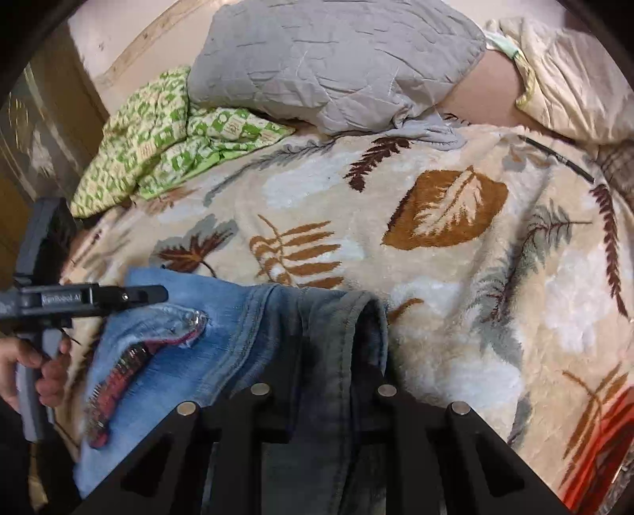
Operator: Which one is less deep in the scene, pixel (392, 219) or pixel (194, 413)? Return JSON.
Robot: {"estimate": "pixel (194, 413)"}
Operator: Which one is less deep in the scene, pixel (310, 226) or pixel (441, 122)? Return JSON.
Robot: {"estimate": "pixel (310, 226)"}
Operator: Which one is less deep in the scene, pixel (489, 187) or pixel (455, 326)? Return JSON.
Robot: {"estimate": "pixel (455, 326)"}
